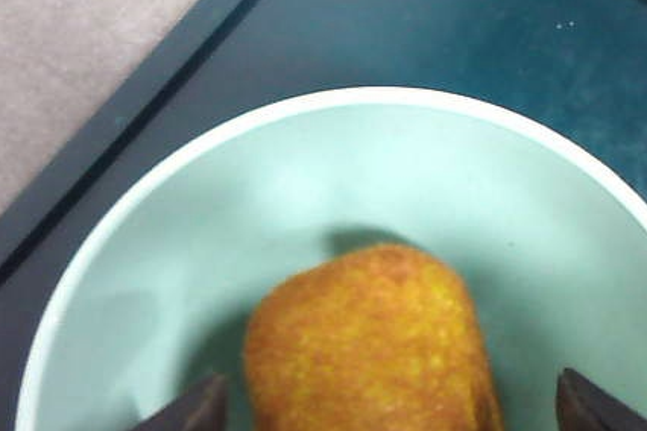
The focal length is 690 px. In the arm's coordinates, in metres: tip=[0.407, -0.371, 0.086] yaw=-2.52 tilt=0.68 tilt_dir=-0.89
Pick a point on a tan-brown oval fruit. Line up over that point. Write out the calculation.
Tan-brown oval fruit: pixel (375, 416)
Going straight down, the gripper lands at: (401, 395)
Error right in the image ≈ -0.004 m
Error up in the image ≈ -0.004 m
Image right, in the arm's axes = (cos(yaw), sin(yaw)) = (cos(-2.52), sin(-2.52)) = (-0.813, -0.582)
Image up, in the arm's axes = (-sin(yaw), cos(yaw)) = (0.582, -0.813)
Move = error right · image right + error up · image up = -0.004 · (-0.813, -0.582) + (-0.004) · (0.582, -0.813) = (0.001, 0.006) m
Target = tip + move = (0.407, -0.371) + (0.001, 0.006) = (0.408, -0.365) m
Length of the move = √(0.001² + 0.006²) = 0.006 m
Already lined up (within 0.02 m)? 0.006 < 0.02, so yes
